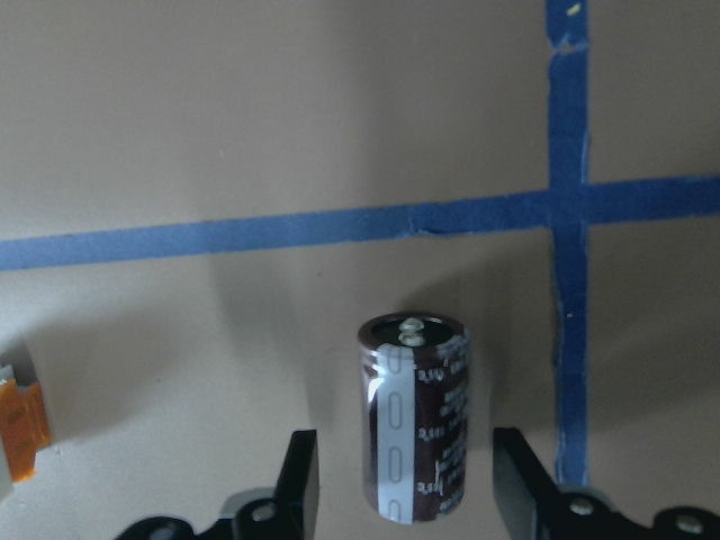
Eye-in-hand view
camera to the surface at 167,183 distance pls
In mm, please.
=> 155 mm.
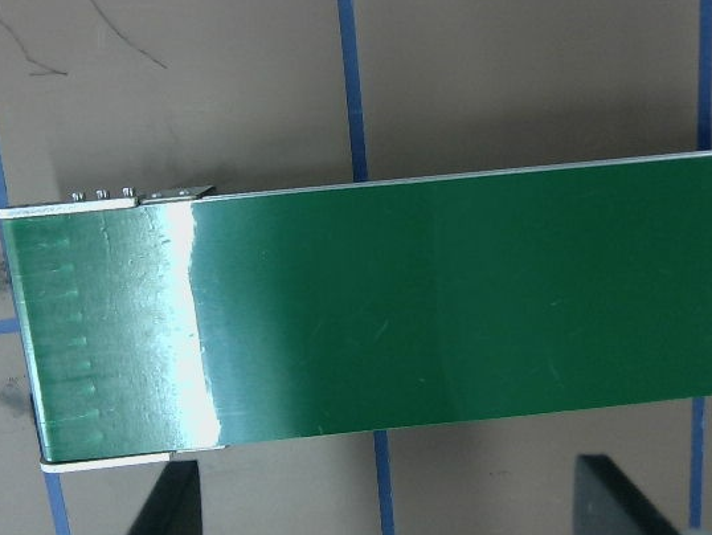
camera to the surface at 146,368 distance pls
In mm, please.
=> 361 mm.
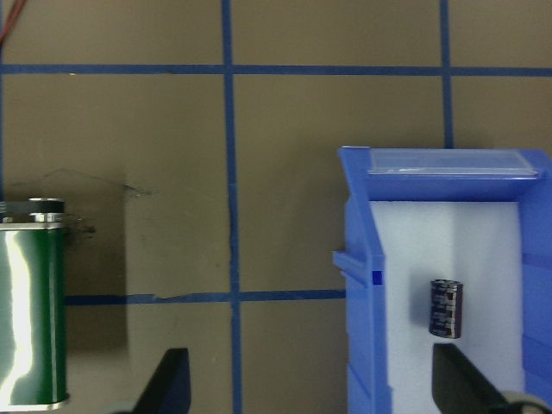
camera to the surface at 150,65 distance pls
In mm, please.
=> 415 mm.
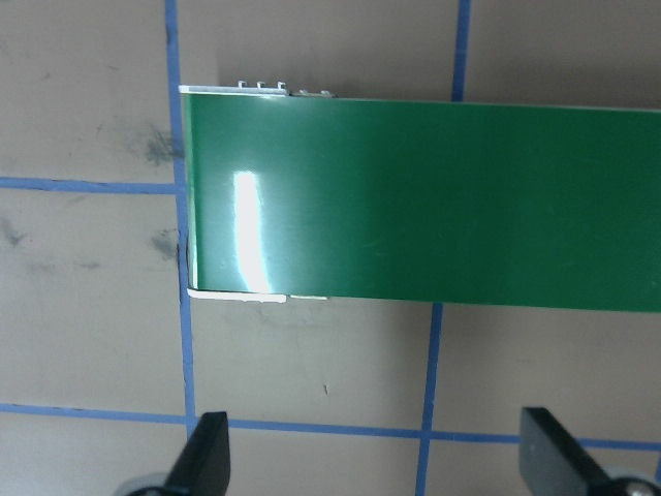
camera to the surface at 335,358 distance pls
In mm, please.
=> 469 mm.
